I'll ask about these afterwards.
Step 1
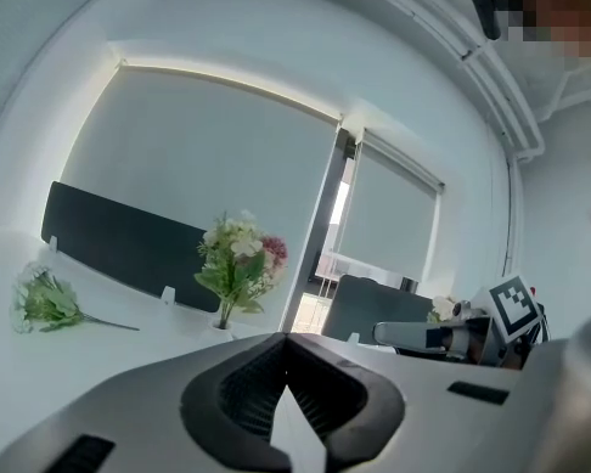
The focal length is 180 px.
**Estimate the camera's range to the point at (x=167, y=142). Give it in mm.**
622 mm

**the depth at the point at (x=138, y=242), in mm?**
441 mm

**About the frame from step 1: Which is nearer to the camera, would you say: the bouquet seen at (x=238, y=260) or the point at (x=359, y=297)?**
The bouquet seen at (x=238, y=260)

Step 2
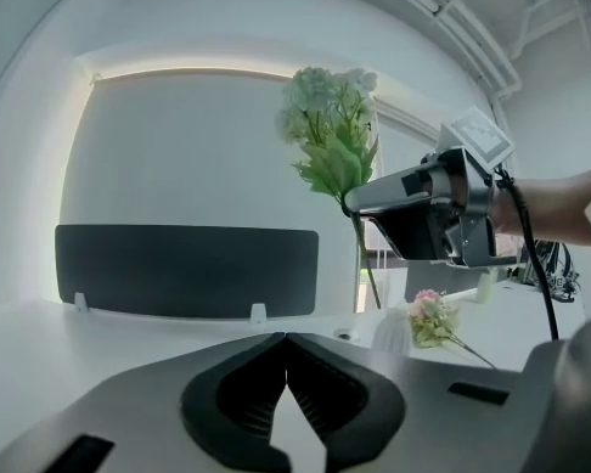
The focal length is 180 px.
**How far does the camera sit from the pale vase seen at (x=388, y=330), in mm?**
235 mm

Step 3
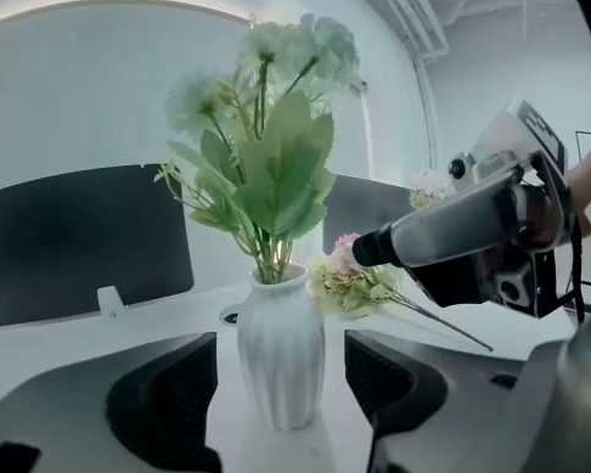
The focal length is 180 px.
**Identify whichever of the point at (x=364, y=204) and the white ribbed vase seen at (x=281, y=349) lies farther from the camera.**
The point at (x=364, y=204)

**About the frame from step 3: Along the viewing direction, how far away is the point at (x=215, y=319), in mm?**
254 mm

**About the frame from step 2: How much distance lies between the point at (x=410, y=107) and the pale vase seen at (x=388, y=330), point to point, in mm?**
1193 mm

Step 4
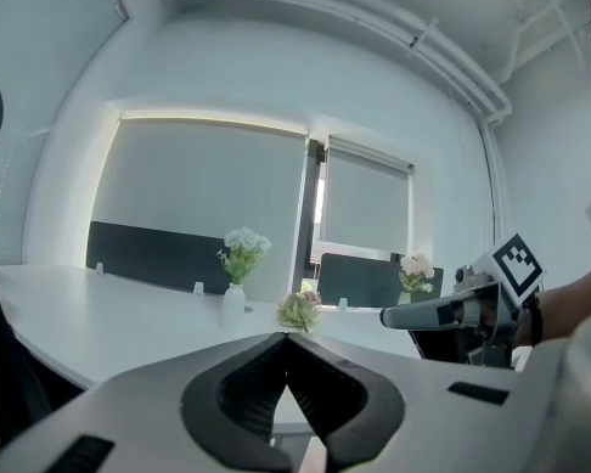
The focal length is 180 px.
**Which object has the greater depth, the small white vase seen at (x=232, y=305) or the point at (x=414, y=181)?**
The point at (x=414, y=181)

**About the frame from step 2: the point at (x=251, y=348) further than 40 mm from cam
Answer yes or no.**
Yes

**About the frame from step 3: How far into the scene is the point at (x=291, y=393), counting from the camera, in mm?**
91 mm

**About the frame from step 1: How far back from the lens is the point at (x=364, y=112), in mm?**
775 mm

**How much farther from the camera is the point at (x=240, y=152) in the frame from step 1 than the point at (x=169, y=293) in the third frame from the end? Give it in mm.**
315 mm

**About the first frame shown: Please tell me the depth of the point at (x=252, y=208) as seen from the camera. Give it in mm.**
711 mm

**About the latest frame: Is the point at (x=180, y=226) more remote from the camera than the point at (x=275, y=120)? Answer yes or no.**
No

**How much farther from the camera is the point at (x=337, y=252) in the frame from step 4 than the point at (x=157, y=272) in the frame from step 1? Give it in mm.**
667 mm

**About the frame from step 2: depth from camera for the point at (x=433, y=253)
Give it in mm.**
179 mm

